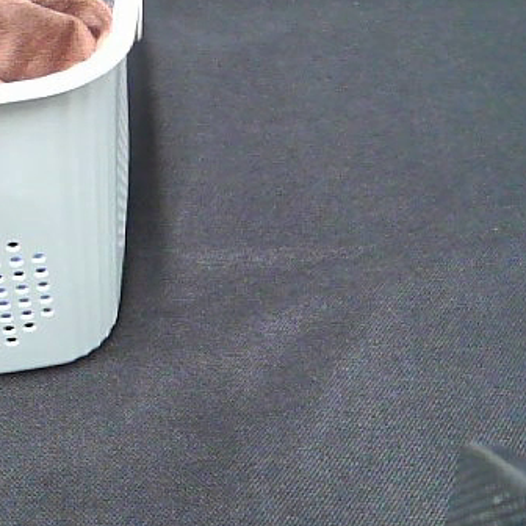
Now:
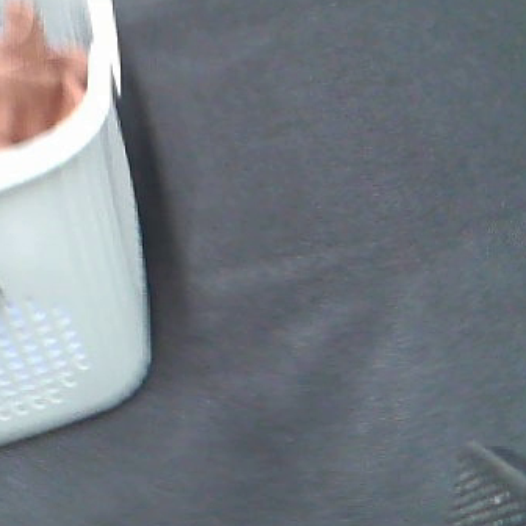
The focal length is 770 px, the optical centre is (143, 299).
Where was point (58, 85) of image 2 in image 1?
[70, 23]
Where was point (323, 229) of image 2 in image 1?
[312, 223]
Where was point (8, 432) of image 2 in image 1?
out of view
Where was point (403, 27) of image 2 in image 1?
[422, 40]
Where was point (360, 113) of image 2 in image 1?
[367, 116]
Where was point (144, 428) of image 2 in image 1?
[98, 390]
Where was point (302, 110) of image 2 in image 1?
[310, 103]
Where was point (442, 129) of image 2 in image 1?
[445, 147]
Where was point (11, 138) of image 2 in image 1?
[10, 70]
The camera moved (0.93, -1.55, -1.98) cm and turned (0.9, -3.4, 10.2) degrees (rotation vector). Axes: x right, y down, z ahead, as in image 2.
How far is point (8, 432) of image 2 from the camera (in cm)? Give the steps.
Match in image 1: out of view, so can't triangulate
Estimated depth ≈ 43.5 cm
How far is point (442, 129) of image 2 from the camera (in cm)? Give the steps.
Match in image 1: (445, 147)
Lens distortion: small
Corrected for the turn = (445, 147) rotated by (-0.9, 3.4, -10.2) degrees = (466, 100)
Parallax in y = 100 - 129 = -29 px
Pixels from centre = 100 - 299 = -199 px
Depth = (focal length · move down - pixels from centre · move ahead) / parallax = (770 · (-1.55) - (-199) · (-1.98)) / (-29) = (-1193.5 - 394.02) / (-29) = -1587.52 / (-29) = 54.7 cm
